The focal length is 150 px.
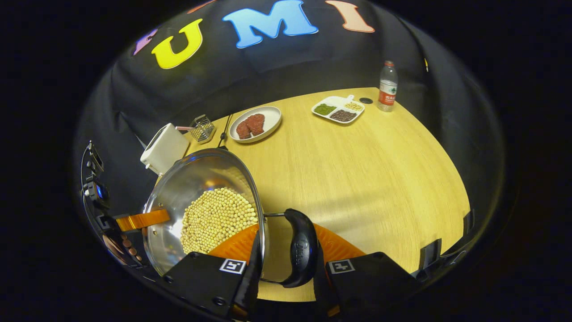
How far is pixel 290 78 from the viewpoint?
53.8cm

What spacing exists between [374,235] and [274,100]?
700 mm

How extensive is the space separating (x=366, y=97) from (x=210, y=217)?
0.685m

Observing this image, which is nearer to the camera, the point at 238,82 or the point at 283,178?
the point at 283,178

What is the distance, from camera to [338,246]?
87 mm

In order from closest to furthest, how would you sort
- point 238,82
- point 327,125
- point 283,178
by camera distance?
point 283,178
point 327,125
point 238,82

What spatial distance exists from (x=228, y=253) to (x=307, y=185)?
0.252 m

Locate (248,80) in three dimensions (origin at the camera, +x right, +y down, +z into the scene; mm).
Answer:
(-179, -436, 536)

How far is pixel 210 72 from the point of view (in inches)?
17.96

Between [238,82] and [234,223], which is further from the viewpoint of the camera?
[238,82]

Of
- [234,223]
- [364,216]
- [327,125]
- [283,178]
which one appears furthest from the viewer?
[327,125]

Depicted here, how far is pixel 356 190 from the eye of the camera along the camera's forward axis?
0.270 m

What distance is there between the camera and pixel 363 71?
0.480 m

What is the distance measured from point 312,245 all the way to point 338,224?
0.184 meters

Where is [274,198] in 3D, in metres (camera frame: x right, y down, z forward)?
(-0.028, 0.087, 0.315)

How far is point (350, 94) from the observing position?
0.518 meters

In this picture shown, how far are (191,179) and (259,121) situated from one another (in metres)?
0.368

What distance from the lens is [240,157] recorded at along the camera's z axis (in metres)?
0.439

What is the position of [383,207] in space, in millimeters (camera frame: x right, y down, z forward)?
(191, 98, 226)

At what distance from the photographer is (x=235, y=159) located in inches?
6.26

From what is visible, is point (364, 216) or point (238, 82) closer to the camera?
point (364, 216)

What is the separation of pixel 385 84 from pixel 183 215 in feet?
2.168

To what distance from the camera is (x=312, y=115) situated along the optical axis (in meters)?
0.476
